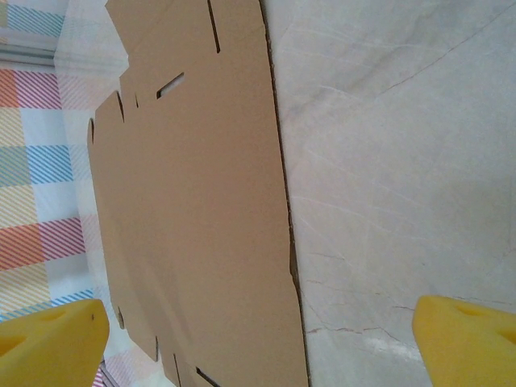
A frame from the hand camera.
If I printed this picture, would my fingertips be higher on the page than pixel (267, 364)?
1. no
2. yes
2
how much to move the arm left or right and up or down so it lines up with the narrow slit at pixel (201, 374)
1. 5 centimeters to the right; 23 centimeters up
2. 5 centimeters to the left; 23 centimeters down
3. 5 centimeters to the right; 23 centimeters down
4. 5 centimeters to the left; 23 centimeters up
2
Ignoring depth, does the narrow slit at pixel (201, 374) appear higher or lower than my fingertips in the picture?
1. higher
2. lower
2
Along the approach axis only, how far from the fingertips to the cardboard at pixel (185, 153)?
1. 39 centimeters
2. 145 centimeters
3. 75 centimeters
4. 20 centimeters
4
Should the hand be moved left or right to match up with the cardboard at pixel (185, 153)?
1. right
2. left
2
